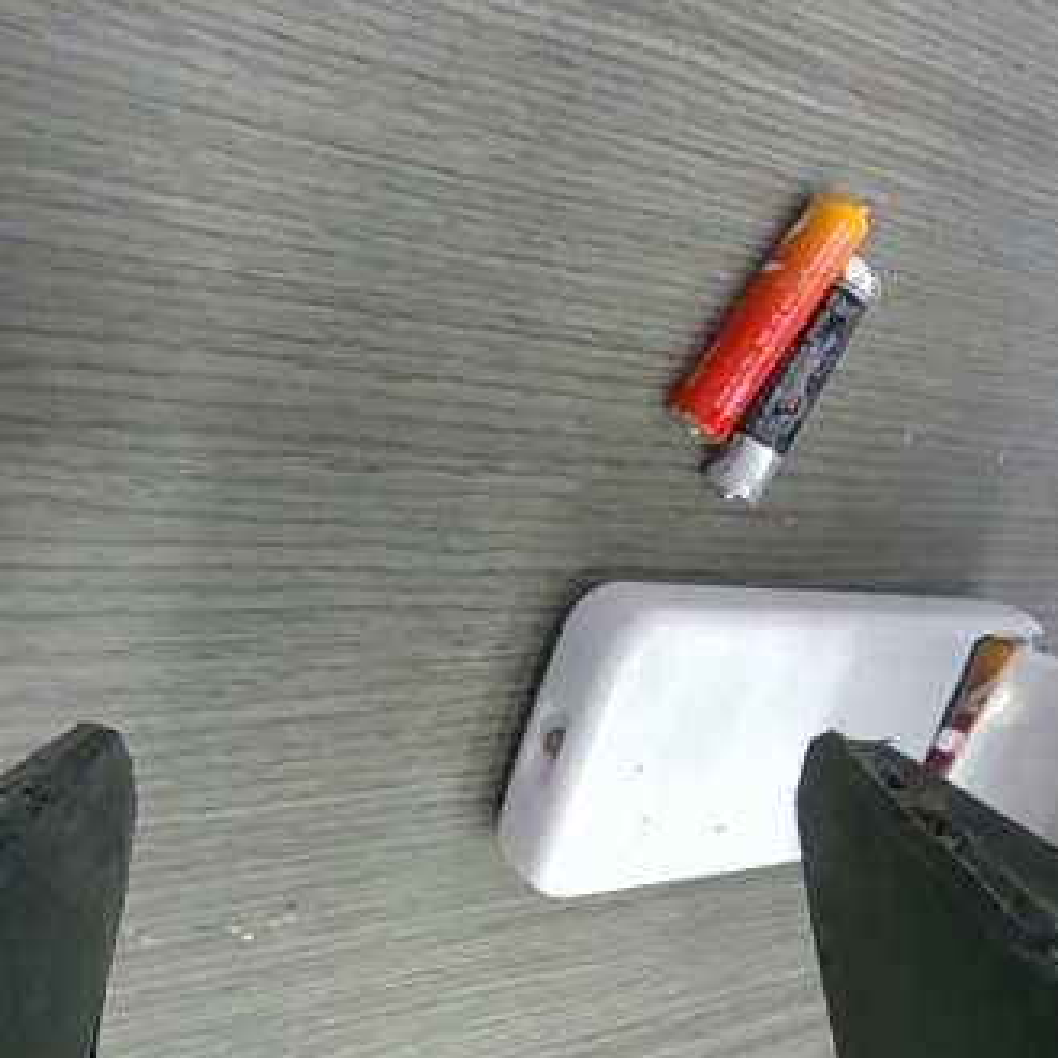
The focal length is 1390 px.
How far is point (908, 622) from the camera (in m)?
0.263
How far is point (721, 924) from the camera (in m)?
0.300
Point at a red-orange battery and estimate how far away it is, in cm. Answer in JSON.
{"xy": [773, 307], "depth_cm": 21.7}
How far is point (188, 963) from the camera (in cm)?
21.2
